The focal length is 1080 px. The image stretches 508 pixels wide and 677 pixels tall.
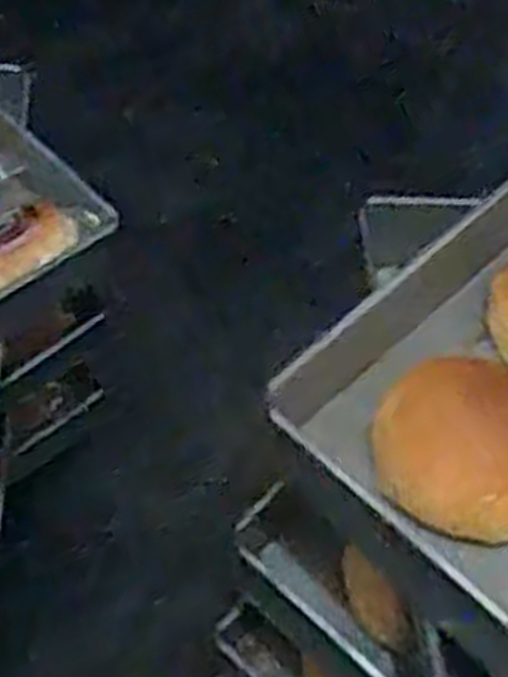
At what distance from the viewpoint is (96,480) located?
3.254 ft

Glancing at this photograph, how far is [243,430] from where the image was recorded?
3.345 ft

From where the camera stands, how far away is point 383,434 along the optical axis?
543mm

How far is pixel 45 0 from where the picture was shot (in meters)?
1.530

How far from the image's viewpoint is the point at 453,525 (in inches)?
20.79

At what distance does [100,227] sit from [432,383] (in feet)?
1.081

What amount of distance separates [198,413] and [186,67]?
2.132ft

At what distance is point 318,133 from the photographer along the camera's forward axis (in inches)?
58.40

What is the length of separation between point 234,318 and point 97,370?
0.447 ft

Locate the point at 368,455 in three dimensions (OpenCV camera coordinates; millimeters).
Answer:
(58, 59, 553)

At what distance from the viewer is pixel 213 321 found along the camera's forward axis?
1.006 meters

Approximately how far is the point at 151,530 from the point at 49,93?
77.7 cm

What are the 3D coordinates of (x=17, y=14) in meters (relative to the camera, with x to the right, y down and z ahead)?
(-0.336, -0.460, 1.510)

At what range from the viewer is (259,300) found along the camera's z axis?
1012 mm

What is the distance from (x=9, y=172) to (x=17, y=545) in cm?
33.0

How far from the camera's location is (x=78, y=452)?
0.991 meters

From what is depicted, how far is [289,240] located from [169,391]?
0.182m

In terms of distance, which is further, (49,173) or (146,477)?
(146,477)

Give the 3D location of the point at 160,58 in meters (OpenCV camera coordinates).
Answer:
(-0.131, -0.391, 1.491)
